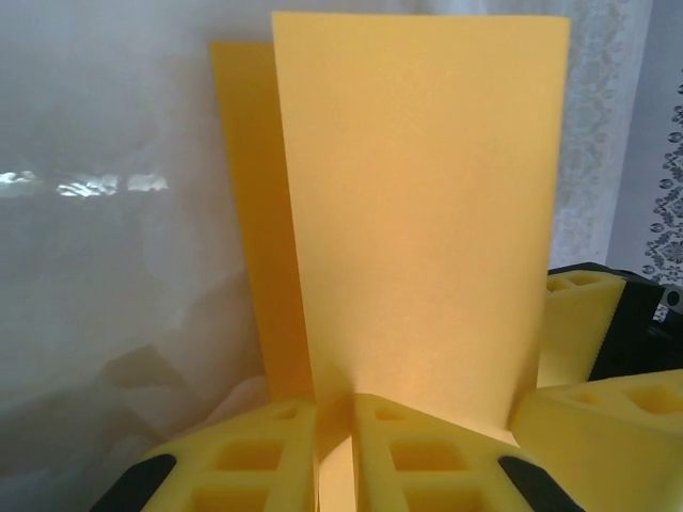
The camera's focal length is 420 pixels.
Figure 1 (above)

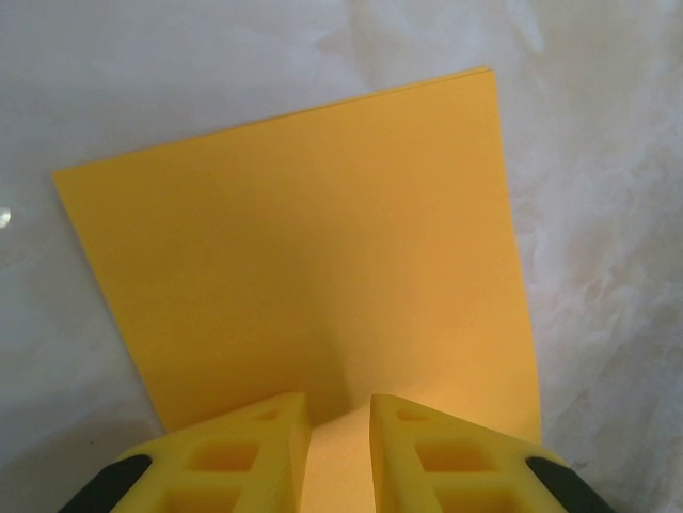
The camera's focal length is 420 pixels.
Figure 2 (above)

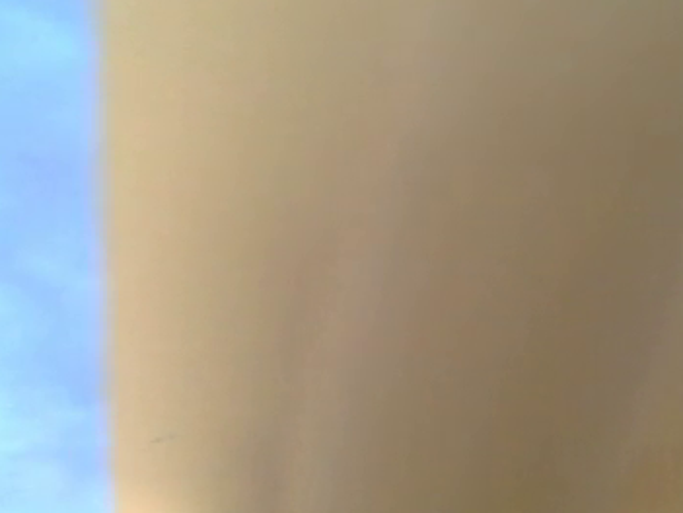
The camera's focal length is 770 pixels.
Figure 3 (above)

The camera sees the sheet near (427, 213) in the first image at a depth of 8.6 cm.
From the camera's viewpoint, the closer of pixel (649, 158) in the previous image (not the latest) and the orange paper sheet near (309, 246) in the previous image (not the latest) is the orange paper sheet near (309, 246) in the previous image (not the latest).
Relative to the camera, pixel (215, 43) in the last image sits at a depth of 9.8 cm.
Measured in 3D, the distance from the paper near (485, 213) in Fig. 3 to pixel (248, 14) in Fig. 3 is 3.8 cm.
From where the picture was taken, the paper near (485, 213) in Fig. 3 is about 9.1 cm away.
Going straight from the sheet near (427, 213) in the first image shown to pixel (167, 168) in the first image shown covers 5.0 cm.
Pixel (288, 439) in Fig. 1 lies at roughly 6.9 cm from the camera.
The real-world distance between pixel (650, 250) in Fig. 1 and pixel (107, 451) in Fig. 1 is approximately 63.9 cm.
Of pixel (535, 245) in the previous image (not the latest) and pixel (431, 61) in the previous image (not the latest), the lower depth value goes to pixel (431, 61) in the previous image (not the latest).
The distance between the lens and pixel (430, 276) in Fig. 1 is 9.1 cm.
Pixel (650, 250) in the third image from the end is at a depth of 53.0 cm.
